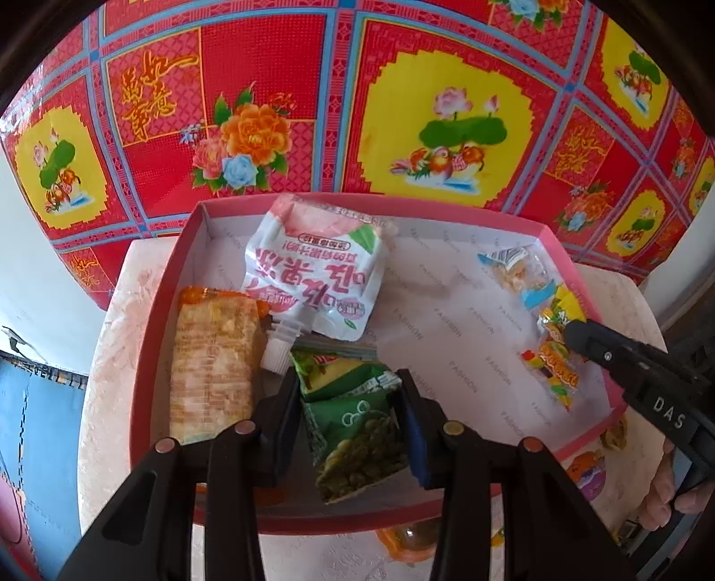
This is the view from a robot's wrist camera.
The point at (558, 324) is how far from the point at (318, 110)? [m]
0.196 m
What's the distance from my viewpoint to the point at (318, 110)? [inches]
4.8 in
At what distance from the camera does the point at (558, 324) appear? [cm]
13.9 cm
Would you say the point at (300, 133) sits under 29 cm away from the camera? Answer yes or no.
yes
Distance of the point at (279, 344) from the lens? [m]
0.119 m
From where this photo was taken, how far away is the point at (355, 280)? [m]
0.126 m
